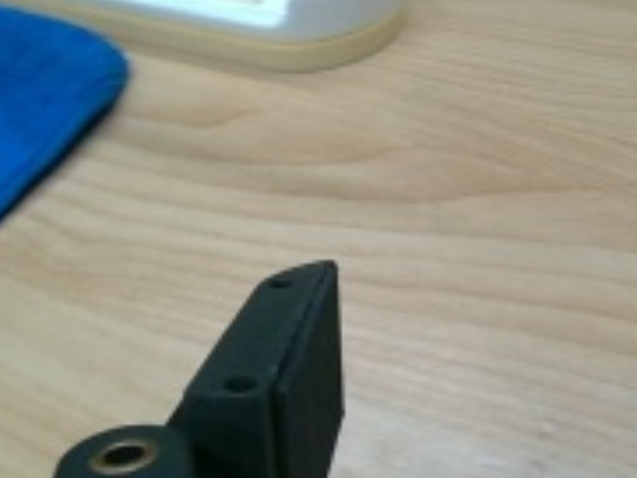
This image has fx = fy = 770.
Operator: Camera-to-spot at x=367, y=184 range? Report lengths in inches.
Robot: 9in
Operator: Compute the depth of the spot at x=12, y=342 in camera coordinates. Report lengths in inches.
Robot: 8in
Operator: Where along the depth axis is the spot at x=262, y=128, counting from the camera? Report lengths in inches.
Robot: 10in
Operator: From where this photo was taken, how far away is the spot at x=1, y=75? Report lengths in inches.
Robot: 11in
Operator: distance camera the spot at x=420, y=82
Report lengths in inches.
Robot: 10in
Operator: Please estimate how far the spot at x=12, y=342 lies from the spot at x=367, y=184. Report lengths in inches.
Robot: 4in
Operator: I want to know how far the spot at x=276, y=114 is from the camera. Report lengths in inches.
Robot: 10in
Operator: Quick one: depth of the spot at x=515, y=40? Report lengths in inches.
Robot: 10in
